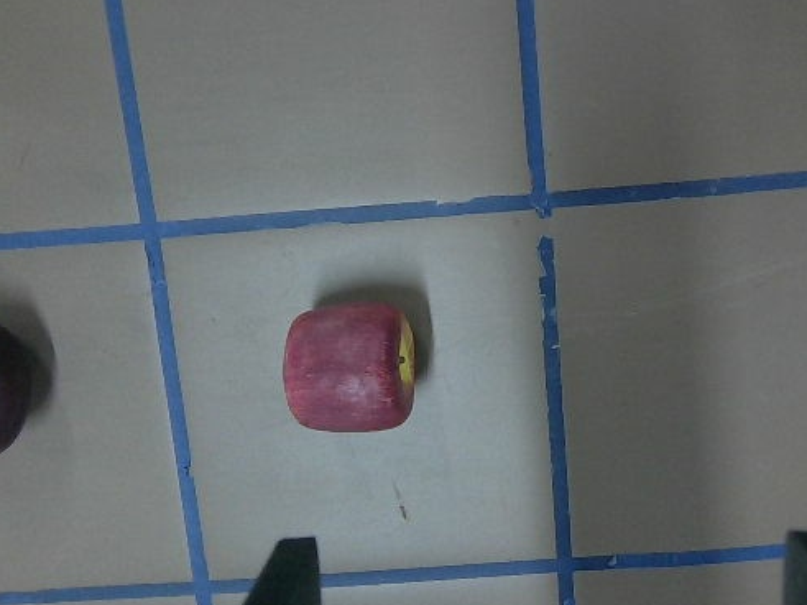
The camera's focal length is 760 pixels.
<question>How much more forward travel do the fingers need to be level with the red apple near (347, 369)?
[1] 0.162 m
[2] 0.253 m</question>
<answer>[2]</answer>
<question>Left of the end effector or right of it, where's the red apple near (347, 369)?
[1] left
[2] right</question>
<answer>[1]</answer>
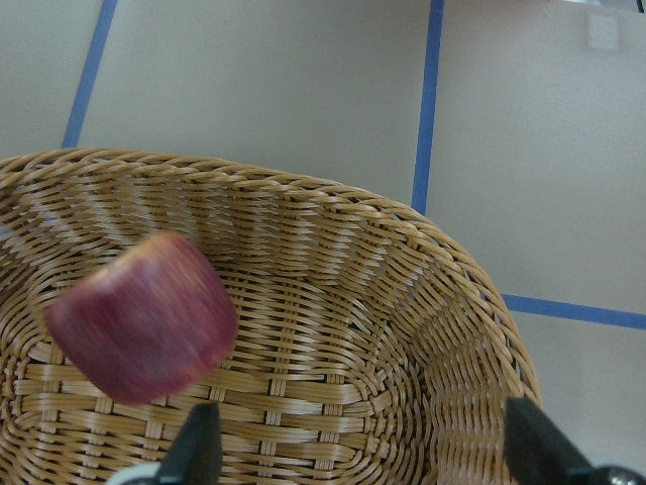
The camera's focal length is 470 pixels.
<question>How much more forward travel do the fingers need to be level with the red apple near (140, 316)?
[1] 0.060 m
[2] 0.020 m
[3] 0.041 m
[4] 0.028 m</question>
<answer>[1]</answer>
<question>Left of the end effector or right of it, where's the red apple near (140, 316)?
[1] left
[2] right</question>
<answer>[1]</answer>
